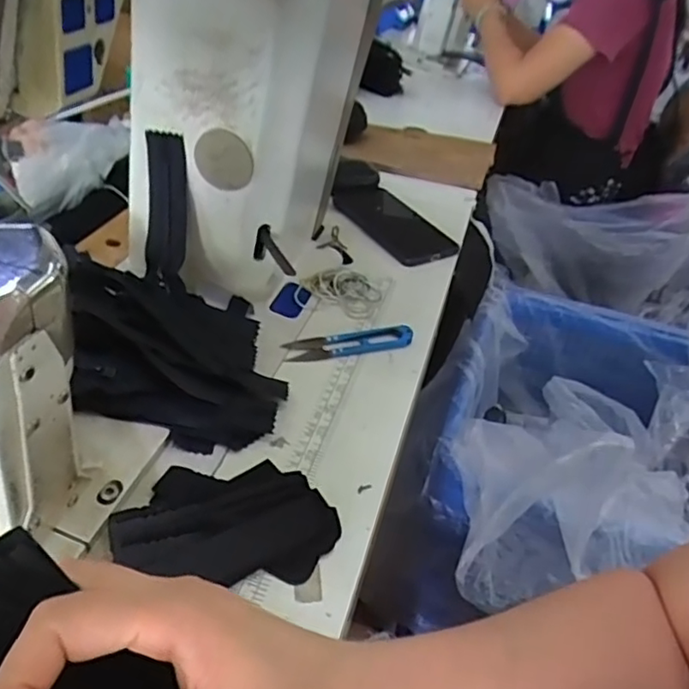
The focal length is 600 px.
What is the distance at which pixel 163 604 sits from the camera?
0.20 m

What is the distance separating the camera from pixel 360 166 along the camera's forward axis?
0.88m

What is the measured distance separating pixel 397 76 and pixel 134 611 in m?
1.48

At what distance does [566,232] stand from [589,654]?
110.6 centimetres

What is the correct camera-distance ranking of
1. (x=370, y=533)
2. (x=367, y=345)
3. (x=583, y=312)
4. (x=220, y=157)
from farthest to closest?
(x=583, y=312), (x=367, y=345), (x=220, y=157), (x=370, y=533)

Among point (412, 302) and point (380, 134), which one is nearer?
point (412, 302)

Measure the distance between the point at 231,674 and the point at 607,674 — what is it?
189 mm

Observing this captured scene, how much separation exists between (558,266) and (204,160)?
97.8cm

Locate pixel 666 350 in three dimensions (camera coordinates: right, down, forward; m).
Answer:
(0.507, 0.010, 0.941)

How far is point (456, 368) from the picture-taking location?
0.85 m

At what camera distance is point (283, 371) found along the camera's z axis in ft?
1.63

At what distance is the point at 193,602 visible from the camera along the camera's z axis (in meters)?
0.20

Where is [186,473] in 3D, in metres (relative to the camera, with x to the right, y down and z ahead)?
(-0.106, 0.086, 0.400)

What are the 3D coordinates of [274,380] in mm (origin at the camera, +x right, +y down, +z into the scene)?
(-56, 29, 480)

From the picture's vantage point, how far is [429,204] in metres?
0.84

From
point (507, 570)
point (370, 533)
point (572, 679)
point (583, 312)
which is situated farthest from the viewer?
point (583, 312)

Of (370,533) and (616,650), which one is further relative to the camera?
(370,533)

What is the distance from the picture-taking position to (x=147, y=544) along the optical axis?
1.083ft

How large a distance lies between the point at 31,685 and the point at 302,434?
27.7 cm

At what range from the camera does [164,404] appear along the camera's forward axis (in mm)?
418

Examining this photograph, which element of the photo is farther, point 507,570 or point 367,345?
point 507,570

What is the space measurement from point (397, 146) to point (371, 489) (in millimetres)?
723

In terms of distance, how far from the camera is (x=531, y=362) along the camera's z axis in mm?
1037
